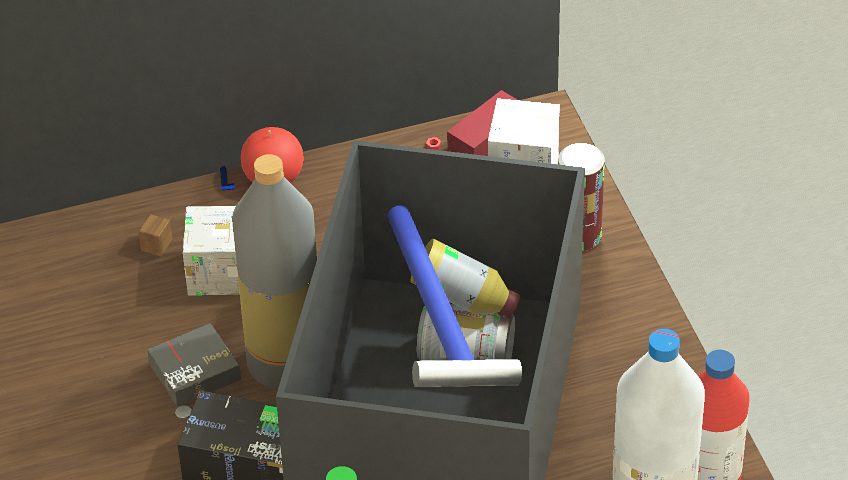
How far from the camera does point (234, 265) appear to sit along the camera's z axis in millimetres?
2999

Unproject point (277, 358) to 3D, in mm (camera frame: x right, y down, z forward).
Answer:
(-163, 132, 2896)

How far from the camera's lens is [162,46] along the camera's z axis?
121.31 inches

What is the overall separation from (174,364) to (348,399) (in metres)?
0.20

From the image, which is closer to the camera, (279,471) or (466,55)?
(279,471)

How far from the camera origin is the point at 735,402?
8.920ft

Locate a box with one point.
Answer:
(194, 364)

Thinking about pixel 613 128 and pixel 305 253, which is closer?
pixel 305 253

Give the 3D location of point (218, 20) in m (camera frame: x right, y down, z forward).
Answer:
(-0.243, -0.260, 3.081)

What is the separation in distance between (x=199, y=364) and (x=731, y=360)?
2.014 feet

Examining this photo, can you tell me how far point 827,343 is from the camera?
13.099ft

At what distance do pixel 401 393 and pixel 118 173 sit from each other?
51.5 centimetres

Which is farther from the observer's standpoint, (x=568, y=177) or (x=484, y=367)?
(x=568, y=177)

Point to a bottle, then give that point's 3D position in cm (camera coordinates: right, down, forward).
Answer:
[272, 266], at (-16.2, 2.8, 278.9)

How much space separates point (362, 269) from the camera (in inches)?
118.87

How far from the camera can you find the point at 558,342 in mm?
2797

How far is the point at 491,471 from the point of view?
265.7 cm

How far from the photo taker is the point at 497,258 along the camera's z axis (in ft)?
9.77

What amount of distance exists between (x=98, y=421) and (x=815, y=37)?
6.445ft
